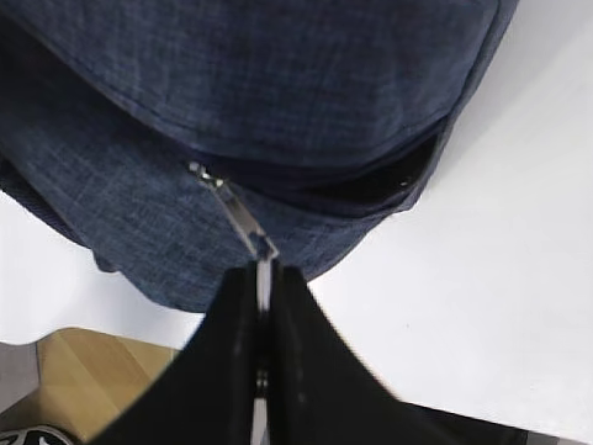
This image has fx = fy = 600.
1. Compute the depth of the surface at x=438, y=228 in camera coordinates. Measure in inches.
around 12.6 inches
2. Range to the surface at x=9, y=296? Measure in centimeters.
around 43.7 centimeters
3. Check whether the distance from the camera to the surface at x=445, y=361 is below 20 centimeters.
no
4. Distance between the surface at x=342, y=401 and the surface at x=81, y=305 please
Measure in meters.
around 0.374 meters
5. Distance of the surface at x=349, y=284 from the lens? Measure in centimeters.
around 34.7 centimeters
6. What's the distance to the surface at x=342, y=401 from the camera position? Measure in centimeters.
around 7.6 centimeters
